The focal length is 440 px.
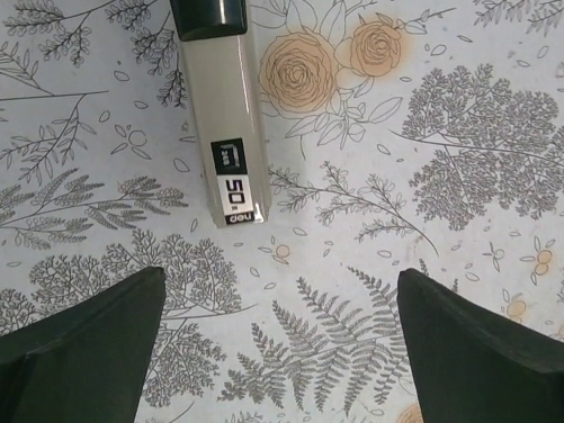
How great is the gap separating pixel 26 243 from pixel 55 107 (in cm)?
7.0

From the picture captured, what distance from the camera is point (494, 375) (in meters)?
0.079

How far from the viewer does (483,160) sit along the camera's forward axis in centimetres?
24.2

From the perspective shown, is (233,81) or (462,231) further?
(462,231)

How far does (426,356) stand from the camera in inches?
4.66

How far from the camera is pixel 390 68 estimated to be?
8.74 inches

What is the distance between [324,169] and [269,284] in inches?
2.76

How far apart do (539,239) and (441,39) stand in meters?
0.134

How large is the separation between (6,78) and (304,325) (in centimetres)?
19.5

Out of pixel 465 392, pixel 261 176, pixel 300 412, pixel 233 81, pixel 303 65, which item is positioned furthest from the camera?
pixel 300 412

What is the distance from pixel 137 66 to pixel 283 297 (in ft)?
0.461

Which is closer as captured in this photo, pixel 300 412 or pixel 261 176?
pixel 261 176

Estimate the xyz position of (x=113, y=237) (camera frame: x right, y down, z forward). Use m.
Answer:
(-0.087, 0.014, 0.225)

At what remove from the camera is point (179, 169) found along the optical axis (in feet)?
0.725

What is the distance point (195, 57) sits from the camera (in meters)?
0.163

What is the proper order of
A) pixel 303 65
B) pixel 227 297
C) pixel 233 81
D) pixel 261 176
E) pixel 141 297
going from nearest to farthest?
pixel 141 297, pixel 233 81, pixel 261 176, pixel 303 65, pixel 227 297

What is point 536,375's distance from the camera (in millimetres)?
65

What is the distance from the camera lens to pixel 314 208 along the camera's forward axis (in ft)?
0.774

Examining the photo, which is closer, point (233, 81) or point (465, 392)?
point (465, 392)

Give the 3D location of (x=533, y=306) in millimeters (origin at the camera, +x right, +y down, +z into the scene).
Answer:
(160, 61, 272)

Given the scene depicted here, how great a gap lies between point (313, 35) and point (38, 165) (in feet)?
0.481

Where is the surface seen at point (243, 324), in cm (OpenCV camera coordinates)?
(-2.2, 6.4, 24.8)

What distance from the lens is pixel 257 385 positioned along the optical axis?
25.9cm
